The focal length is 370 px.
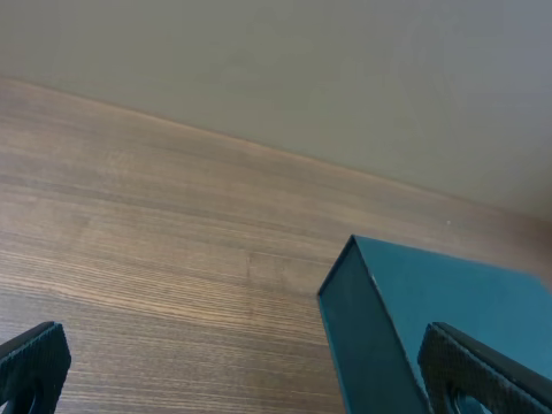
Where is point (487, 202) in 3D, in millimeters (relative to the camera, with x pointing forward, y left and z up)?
(764, -413, 8)

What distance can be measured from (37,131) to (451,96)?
61.3 centimetres

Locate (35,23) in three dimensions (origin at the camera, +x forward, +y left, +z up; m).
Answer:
(0.490, 0.335, 0.256)

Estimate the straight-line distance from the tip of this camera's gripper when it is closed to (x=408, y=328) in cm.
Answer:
19.9

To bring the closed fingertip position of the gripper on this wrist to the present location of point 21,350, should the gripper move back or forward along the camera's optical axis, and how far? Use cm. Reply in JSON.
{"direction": "back", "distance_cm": 2.2}

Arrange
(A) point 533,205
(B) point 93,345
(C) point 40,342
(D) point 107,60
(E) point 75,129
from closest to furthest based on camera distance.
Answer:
(C) point 40,342, (B) point 93,345, (E) point 75,129, (D) point 107,60, (A) point 533,205

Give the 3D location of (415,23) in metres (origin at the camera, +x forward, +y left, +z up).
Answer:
(0.555, -0.201, 0.266)

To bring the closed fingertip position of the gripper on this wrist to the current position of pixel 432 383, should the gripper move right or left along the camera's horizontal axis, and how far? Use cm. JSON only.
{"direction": "right", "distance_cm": 4.7}

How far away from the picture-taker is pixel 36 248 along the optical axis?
0.977 ft

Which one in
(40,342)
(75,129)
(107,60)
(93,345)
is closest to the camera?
(40,342)

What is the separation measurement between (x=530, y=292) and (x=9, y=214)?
1.582 ft

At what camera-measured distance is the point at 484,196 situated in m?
0.754

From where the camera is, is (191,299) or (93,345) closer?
(93,345)

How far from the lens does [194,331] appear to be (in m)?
0.291

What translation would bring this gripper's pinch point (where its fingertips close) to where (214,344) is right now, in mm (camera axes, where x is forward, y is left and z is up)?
(193, 40, -73)

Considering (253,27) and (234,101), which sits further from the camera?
(234,101)

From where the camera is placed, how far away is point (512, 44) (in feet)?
1.933

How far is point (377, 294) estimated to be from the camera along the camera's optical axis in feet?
0.931

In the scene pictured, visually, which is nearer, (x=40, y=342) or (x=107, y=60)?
(x=40, y=342)

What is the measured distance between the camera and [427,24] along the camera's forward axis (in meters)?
0.557

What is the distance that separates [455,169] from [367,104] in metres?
0.227

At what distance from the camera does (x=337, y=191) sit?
0.585m

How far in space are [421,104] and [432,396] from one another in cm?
61.0

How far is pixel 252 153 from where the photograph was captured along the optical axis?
1.950 ft

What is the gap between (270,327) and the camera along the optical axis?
0.322 meters

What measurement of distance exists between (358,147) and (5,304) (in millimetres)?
558

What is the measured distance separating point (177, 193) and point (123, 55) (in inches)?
9.89
